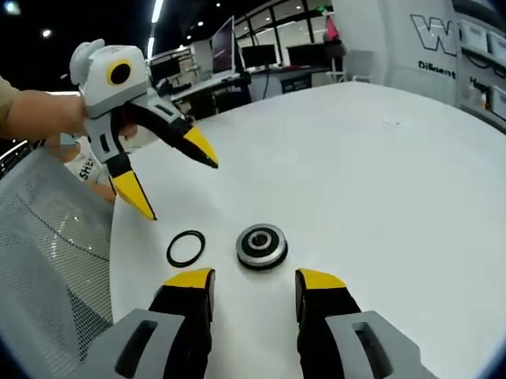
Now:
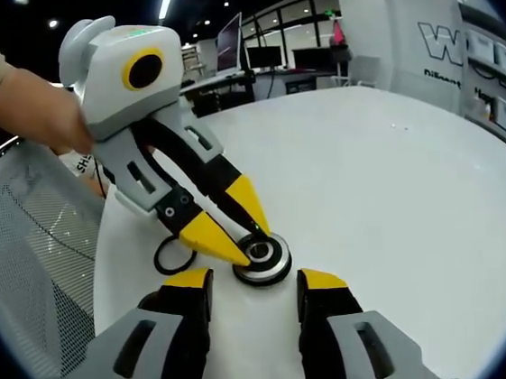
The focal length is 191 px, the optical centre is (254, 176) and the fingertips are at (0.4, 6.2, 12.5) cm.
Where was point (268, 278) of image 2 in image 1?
[267, 262]
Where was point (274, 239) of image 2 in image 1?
[272, 230]
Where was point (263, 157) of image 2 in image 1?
[260, 156]
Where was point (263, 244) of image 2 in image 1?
[263, 234]
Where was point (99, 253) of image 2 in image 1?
[113, 253]
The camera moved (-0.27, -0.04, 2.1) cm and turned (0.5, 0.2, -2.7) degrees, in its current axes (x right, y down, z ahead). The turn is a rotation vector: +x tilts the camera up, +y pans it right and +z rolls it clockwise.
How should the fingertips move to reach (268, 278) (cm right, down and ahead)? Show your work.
Same point in image 1: (267, 262)
Lens distortion: too large to triangulate
Estimated depth: about 11.4 cm
Right of the camera: about 0.9 cm
Down from the camera: about 6.7 cm
From the fingertips = (right, down, depth) - fingertips = (0.9, 6.7, 11.4) - (0.4, 6.2, 12.5) = (0.5, 0.5, -1.1) cm
Between the fingers? yes
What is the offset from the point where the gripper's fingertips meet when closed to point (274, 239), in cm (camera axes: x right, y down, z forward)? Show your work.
Same point in image 1: (272, 230)
Lens distortion: small
With the camera's turn undone = (272, 230) rotated by (-0.5, -0.2, 2.7) degrees = (269, 233)
Disparity in y = 233 - 239 = -6 px, too small to triangulate
Estimated depth: about 13.4 cm
Right of the camera: about 1.4 cm
Down from the camera: about 4.6 cm
From the fingertips = (right, down, depth) - fingertips = (1.4, 4.6, 13.4) - (0.4, 6.2, 12.5) = (1.0, -1.6, 0.9) cm
Between the fingers? maybe
